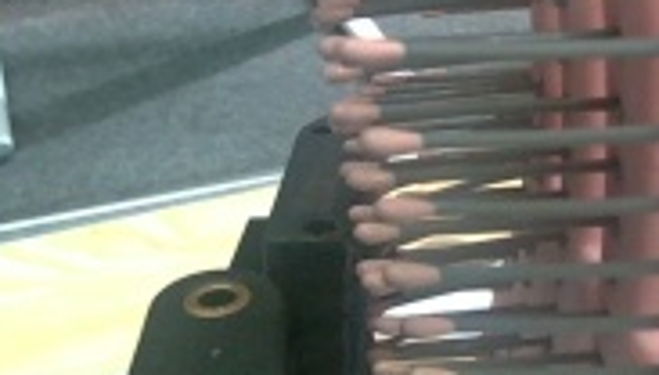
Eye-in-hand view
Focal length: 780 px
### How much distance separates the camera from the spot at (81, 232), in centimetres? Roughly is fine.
35 centimetres.

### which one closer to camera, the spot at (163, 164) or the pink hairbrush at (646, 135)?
The pink hairbrush at (646, 135).

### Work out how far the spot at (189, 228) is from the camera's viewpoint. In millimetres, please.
360 millimetres.

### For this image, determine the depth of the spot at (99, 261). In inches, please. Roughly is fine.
13 inches.

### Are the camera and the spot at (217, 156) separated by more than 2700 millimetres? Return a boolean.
False

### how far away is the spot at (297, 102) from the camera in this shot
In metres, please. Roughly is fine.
1.48 metres.

